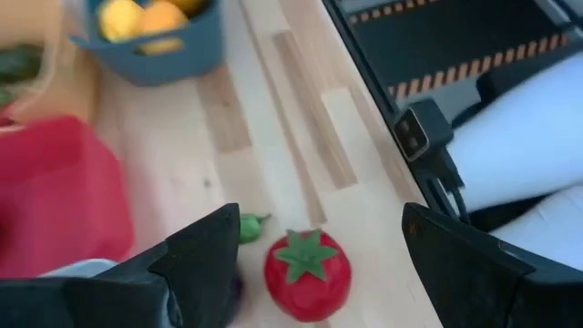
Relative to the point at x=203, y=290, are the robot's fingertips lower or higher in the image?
higher
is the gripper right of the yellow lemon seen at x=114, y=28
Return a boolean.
true
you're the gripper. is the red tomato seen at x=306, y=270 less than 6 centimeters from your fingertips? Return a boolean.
false
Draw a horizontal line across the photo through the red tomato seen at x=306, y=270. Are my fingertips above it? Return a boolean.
true
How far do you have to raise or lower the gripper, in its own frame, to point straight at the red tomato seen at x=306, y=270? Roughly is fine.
3 inches down
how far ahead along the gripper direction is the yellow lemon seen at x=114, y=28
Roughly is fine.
about 10 inches
